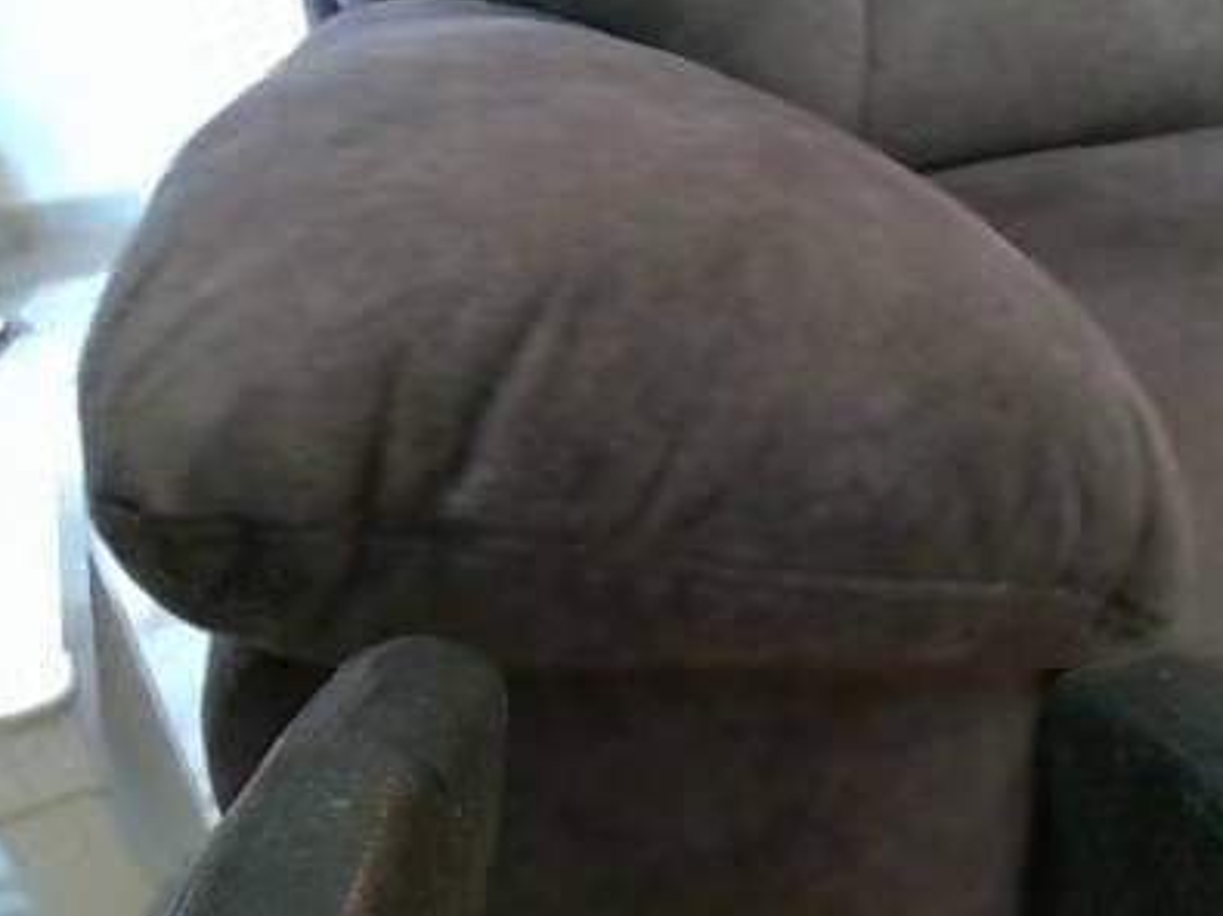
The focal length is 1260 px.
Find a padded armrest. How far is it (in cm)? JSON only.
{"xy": [515, 338], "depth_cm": 23.5}
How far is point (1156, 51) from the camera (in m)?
0.780
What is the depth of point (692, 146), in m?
0.276
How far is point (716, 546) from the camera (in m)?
0.249
